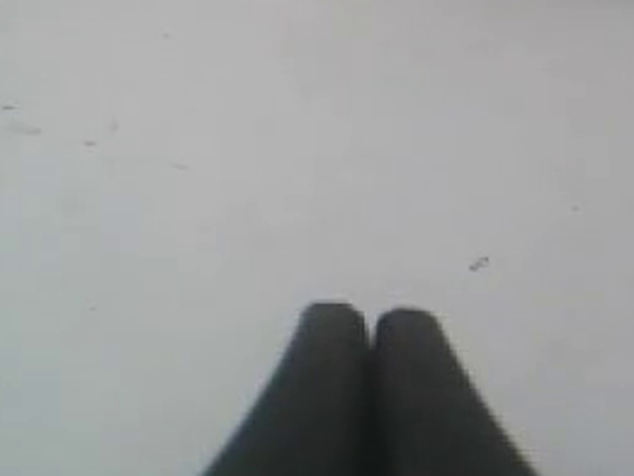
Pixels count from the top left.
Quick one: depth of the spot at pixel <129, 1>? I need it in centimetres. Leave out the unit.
46.4

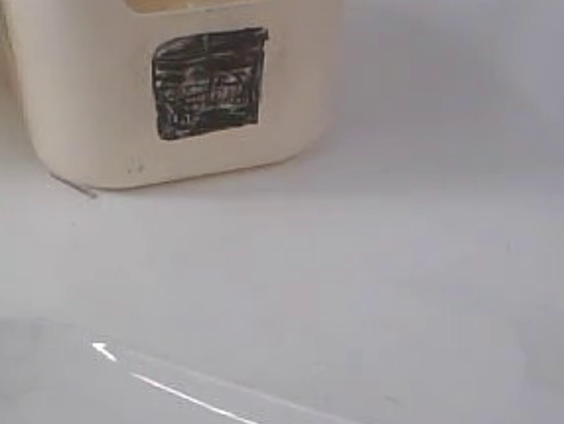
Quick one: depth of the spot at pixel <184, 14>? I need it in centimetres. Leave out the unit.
44.7

